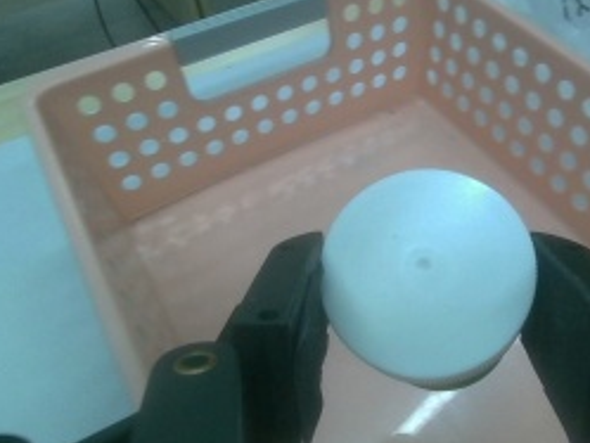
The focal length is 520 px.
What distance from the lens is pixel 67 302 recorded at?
267mm

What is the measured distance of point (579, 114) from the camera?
216mm

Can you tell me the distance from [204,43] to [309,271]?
0.194m

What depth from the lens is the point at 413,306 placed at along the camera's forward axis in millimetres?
79

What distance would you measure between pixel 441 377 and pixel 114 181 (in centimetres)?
23.0

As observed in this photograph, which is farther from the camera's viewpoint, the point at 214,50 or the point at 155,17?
the point at 155,17

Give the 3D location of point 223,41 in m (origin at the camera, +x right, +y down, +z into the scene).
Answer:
(-0.032, -0.085, 0.255)

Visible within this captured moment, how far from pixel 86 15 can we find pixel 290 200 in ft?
5.556

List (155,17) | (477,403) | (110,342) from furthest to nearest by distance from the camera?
1. (155,17)
2. (477,403)
3. (110,342)

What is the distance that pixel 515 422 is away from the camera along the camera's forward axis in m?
0.197

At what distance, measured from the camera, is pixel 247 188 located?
29.4cm

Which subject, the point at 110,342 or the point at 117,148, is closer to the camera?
the point at 110,342

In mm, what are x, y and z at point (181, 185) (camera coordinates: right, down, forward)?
(-60, -19, 291)

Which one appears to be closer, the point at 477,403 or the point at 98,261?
the point at 98,261

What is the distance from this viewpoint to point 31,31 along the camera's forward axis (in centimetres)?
169.9

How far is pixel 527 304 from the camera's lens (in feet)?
0.252

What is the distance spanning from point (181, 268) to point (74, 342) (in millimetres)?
57

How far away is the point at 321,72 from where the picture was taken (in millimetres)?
288

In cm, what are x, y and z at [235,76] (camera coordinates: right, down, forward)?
(-3.0, -7.5, 28.0)

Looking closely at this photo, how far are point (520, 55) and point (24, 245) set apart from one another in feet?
0.881

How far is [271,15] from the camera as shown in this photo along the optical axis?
0.257 m

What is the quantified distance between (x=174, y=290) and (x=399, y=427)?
4.93 inches

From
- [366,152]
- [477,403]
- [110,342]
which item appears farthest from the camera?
[366,152]
